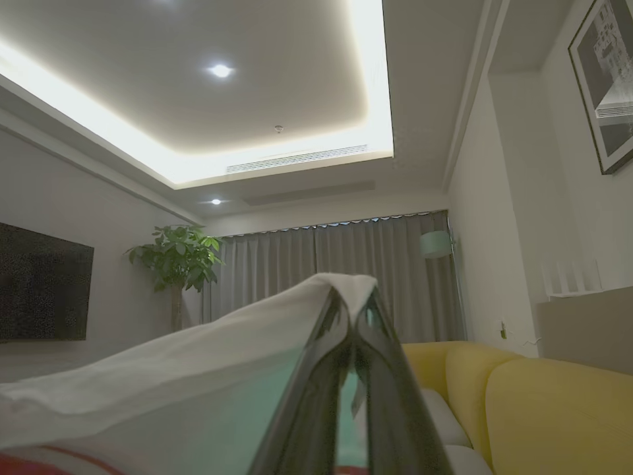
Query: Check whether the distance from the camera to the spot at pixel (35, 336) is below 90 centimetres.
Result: No
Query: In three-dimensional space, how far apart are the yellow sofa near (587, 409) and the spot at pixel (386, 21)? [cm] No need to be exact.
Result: The distance is about 189 centimetres.
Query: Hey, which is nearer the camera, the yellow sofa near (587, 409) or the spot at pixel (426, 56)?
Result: That would be the yellow sofa near (587, 409).
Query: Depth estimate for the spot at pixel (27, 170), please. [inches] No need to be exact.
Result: Close to 93 inches.
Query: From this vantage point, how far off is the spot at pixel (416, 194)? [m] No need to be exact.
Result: Depth: 3.55 metres.
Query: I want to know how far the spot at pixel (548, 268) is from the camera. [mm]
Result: Around 1379 millimetres.
